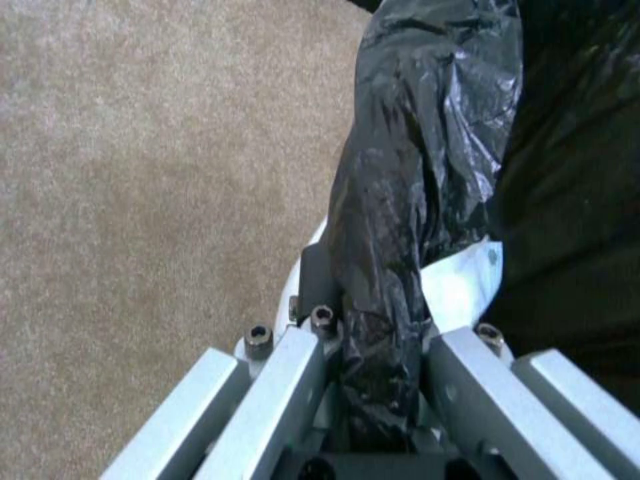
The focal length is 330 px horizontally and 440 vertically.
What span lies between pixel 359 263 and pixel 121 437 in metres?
0.353

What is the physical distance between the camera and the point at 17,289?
319mm

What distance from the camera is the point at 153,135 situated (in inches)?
16.10

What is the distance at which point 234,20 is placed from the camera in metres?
0.499

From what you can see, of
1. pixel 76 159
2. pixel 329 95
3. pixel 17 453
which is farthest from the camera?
pixel 329 95

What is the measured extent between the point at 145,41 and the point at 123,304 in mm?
264

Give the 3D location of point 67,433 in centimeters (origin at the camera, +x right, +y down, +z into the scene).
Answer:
(-24.5, 14.1, 31.3)

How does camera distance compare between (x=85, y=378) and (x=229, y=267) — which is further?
(x=229, y=267)

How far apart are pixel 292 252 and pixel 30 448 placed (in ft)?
1.019

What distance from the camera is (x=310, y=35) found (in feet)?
1.850

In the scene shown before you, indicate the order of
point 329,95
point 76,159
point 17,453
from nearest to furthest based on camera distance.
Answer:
point 17,453, point 76,159, point 329,95

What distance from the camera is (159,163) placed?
40.5cm

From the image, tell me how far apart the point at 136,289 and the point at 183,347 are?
7.1 cm

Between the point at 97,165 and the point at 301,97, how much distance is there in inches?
11.60

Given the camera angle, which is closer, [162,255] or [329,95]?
[162,255]

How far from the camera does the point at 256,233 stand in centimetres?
44.3

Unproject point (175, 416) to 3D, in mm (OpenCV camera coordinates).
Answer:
(-31, 28, 69)

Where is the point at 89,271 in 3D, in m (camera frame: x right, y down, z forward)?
(-0.249, 0.025, 0.348)

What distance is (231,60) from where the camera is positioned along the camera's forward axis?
0.481m

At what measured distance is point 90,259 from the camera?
0.351m

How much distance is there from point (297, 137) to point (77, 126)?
282 mm

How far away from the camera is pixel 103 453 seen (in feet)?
1.053
